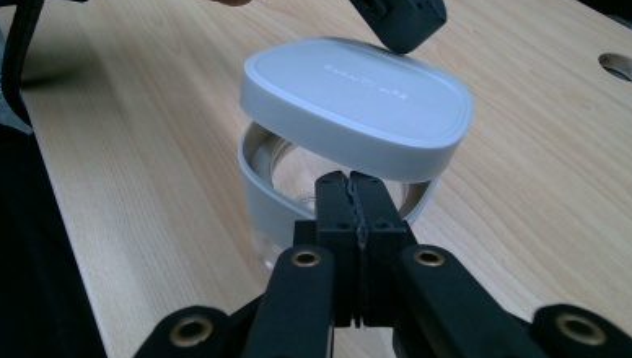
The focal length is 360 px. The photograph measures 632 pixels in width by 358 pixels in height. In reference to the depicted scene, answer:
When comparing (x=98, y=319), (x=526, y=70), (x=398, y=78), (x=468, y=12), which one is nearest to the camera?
(x=398, y=78)

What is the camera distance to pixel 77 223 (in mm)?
222

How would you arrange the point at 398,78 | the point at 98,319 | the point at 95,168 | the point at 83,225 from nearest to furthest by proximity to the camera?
the point at 398,78 → the point at 98,319 → the point at 83,225 → the point at 95,168

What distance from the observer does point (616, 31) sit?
1.344 feet

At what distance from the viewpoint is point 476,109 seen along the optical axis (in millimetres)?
314

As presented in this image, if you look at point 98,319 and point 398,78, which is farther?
point 98,319

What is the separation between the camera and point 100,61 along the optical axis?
12.21 inches

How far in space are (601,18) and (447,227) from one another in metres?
0.390

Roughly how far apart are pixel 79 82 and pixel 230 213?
0.606ft

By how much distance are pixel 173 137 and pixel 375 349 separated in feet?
0.660

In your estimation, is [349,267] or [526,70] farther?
[526,70]

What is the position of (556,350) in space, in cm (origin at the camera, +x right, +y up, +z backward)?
(3.5, -2.5, -5.2)

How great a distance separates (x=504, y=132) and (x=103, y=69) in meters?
0.349

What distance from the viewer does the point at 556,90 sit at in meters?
0.339

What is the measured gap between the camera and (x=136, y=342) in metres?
0.186

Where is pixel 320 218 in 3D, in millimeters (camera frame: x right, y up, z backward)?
(1, -9, -83)

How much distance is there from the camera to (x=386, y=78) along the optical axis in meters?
0.130

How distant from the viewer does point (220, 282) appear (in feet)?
0.682

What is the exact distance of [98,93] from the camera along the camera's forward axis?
0.942ft

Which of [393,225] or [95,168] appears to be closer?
[393,225]

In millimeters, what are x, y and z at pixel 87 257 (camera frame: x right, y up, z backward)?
(-136, -47, -210)

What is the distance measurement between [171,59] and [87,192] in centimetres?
14.7

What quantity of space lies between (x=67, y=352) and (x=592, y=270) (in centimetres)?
35.8
